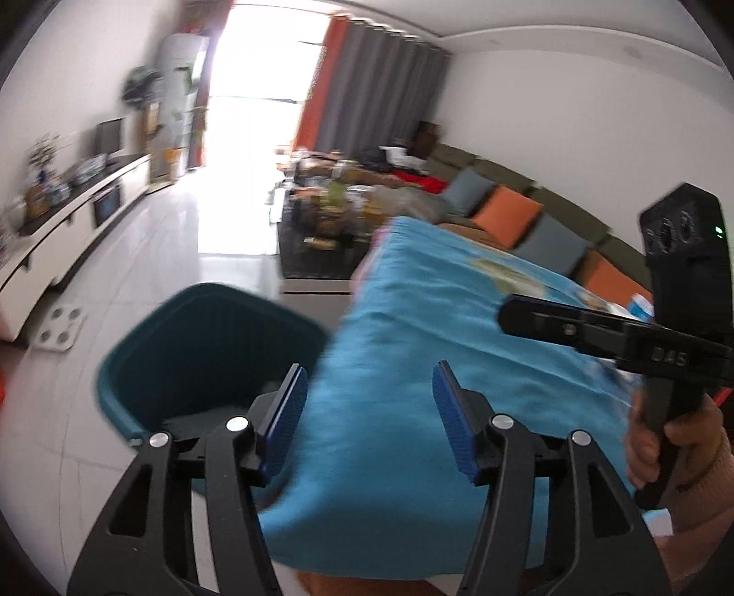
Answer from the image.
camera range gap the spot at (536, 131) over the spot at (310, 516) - 5.9 feet.
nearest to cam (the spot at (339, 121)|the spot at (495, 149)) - The spot at (495, 149).
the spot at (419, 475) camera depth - 0.4 feet.
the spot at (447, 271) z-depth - 1.1 feet.
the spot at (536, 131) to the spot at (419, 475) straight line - 9.2 feet.
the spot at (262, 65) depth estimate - 7.9 feet.
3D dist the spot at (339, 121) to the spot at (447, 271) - 11.5 feet.
